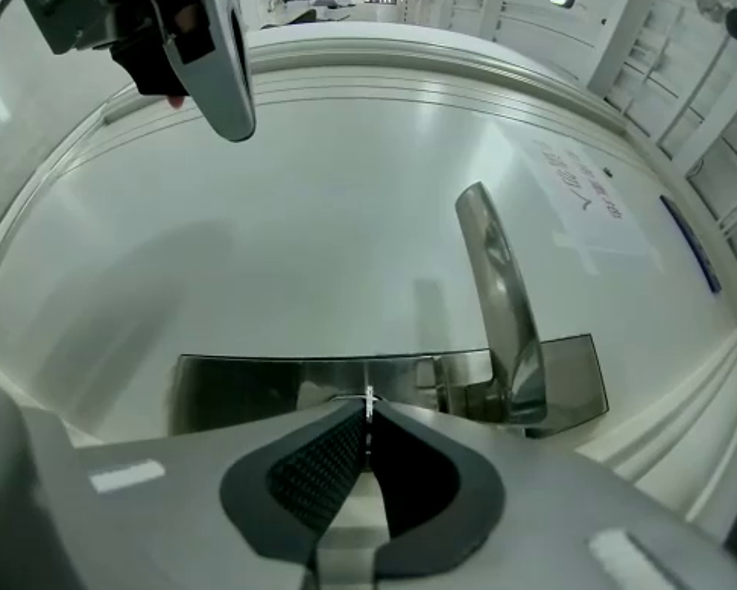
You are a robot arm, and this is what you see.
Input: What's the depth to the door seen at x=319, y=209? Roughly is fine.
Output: 20 cm
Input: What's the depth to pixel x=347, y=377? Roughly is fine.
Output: 14 cm
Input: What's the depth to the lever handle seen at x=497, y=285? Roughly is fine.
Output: 10 cm
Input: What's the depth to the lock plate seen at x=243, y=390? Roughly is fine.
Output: 13 cm
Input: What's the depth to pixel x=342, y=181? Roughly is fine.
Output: 22 cm
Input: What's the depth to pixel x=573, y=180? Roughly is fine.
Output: 26 cm
